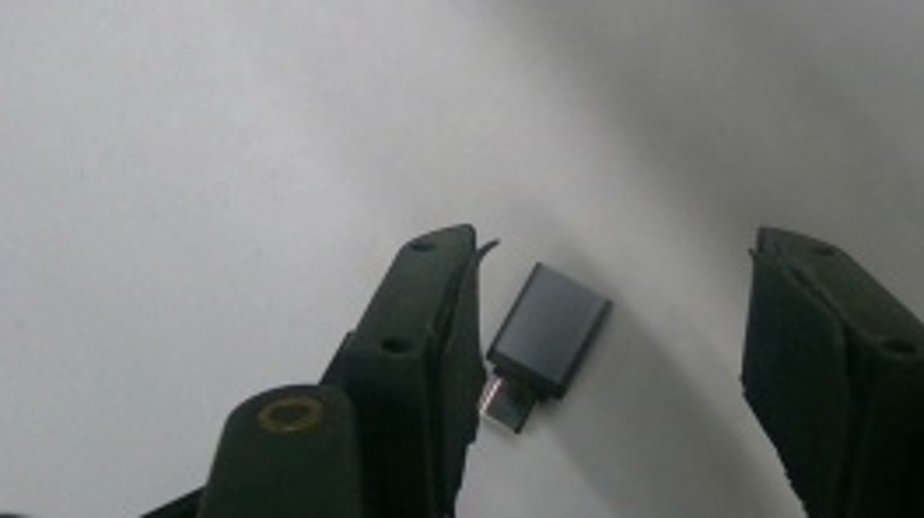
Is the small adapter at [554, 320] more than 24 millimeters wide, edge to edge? No.
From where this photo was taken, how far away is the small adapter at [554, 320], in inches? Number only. 4.9
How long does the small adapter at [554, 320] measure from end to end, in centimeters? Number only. 2.7
